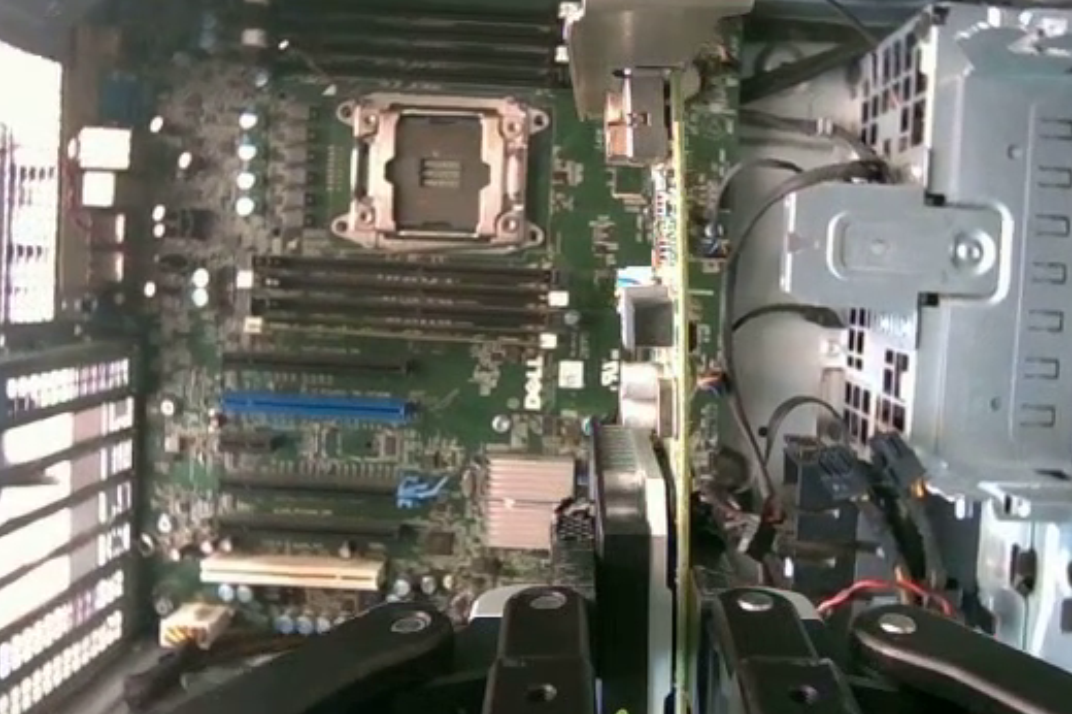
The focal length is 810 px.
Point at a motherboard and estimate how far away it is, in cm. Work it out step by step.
Pixel: (438, 308)
Edge pixels: (143, 311), (716, 311)
Size in the image = 716 - 143 = 573 px
Real size: about 28.1 cm
Depth = focal length * real size / size in the image = 810 * 28.1 / 573 = 39.7 cm
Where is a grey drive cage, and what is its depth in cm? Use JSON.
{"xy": [974, 246], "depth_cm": 32.0}
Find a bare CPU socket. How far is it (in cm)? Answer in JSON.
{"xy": [438, 168], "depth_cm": 39.4}
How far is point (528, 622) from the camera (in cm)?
10.0
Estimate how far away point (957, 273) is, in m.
0.320
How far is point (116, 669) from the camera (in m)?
0.371
